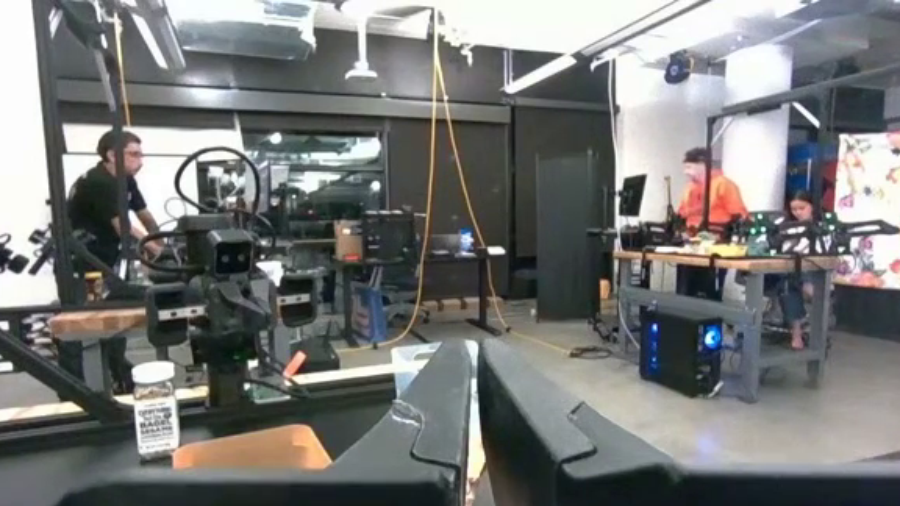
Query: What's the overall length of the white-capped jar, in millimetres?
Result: 112 mm
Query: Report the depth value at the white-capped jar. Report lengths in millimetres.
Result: 589 mm
